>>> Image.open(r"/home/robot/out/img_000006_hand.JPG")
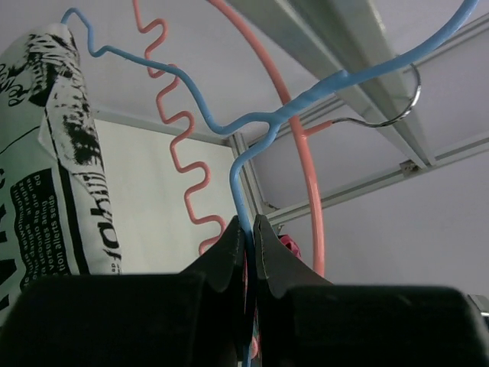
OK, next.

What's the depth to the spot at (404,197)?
817 mm
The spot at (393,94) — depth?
161 mm
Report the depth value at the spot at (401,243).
818 mm
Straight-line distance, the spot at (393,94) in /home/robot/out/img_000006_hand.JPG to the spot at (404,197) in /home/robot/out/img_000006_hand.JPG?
748 mm
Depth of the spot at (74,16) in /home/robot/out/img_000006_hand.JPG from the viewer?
409 mm
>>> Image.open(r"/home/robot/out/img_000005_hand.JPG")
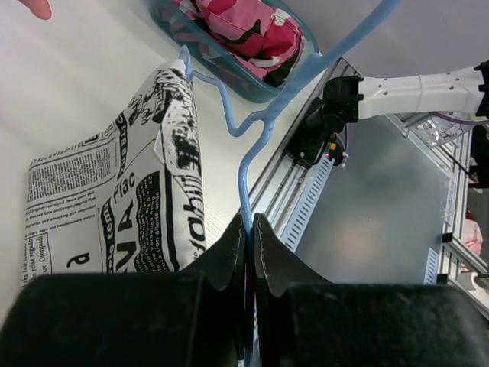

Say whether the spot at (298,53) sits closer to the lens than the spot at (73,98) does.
no
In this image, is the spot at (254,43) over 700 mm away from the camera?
no
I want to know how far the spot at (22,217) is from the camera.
377 mm
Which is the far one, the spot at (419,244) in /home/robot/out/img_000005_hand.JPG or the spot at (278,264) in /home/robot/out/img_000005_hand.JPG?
the spot at (419,244) in /home/robot/out/img_000005_hand.JPG
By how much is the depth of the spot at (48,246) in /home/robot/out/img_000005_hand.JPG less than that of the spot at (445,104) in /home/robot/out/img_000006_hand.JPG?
388 mm
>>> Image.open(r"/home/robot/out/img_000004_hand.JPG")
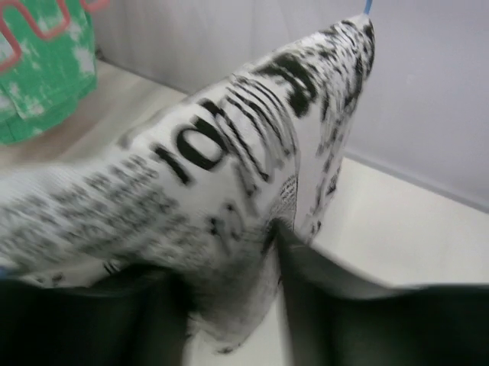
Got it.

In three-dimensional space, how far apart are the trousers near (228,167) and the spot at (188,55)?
628 mm
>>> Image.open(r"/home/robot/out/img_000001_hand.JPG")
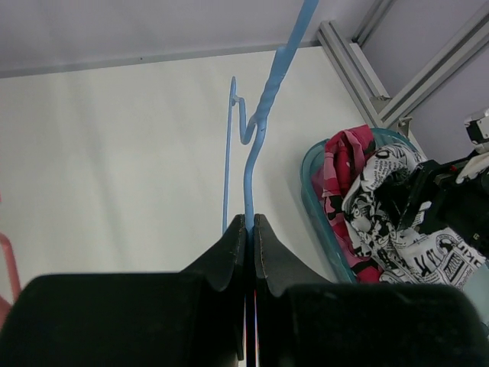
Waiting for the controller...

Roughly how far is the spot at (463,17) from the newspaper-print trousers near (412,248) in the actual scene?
485 mm
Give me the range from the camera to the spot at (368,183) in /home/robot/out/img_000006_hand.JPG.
731 mm
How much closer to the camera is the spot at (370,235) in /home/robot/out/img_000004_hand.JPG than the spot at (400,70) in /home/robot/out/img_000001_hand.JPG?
239 mm
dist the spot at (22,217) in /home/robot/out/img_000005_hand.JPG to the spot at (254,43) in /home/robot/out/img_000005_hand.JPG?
445 mm
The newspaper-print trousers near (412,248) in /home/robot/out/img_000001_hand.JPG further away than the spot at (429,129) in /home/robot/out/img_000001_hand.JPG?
no
